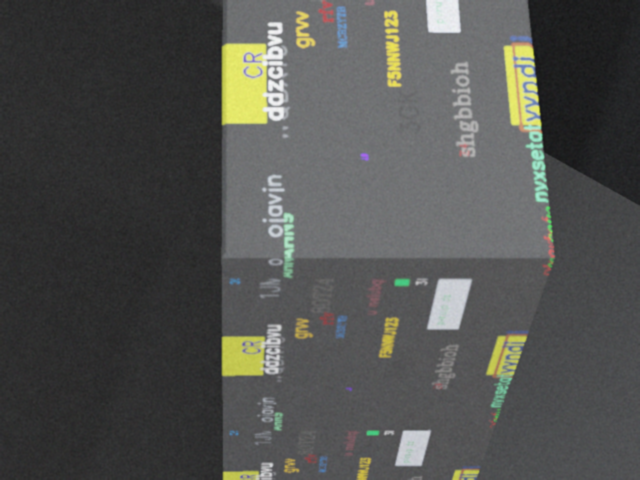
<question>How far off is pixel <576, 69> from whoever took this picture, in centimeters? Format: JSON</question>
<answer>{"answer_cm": 59.2}</answer>
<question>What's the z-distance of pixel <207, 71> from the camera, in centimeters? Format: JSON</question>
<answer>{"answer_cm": 65.3}</answer>
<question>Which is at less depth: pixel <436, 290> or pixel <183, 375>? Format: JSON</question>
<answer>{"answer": "pixel <436, 290>"}</answer>
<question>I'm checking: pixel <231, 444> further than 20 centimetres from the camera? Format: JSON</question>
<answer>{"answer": true}</answer>
